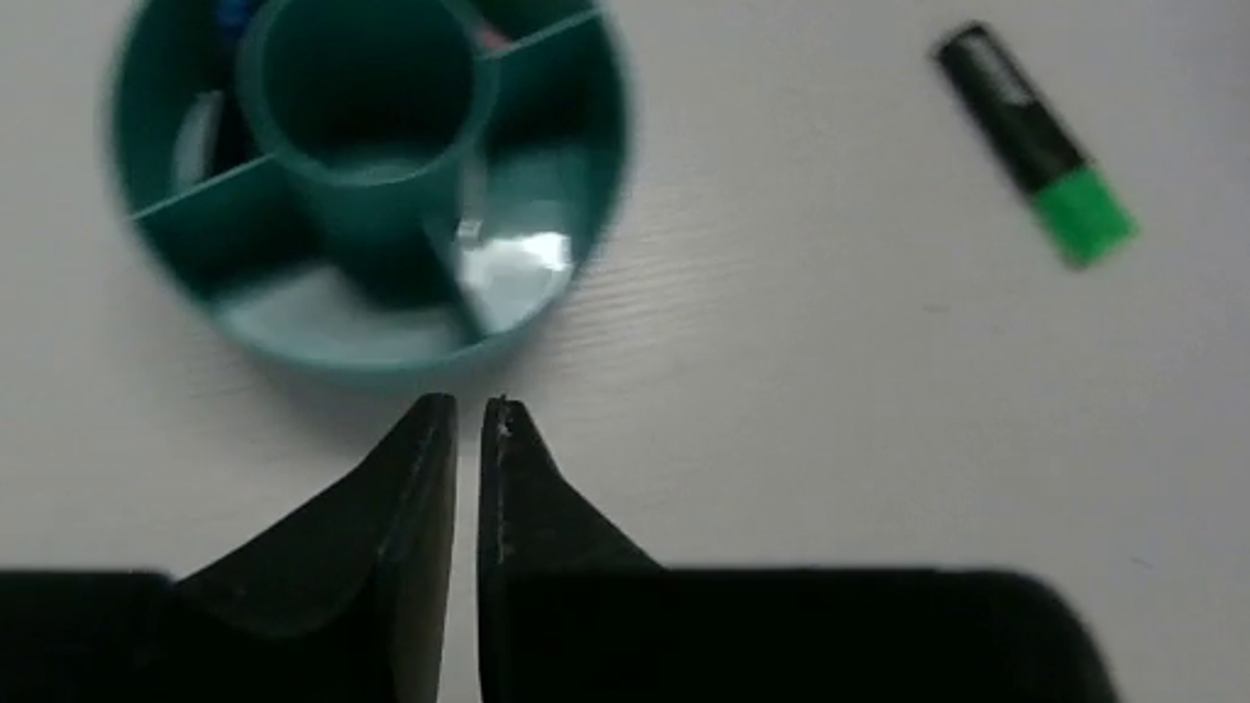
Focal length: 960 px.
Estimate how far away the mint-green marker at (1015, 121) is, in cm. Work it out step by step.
Real span: about 10.4 cm
Endpoints: (954, 33), (1107, 251)
Span in the image = sqrt((1107 - 954)^2 + (251 - 33)^2) = 266 px
Depth = focal length * real span / span in the image = 960 * 10.4 / 266 = 37.5 cm
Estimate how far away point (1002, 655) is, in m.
0.03
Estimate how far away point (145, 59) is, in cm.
27.8
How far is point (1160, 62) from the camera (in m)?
0.40
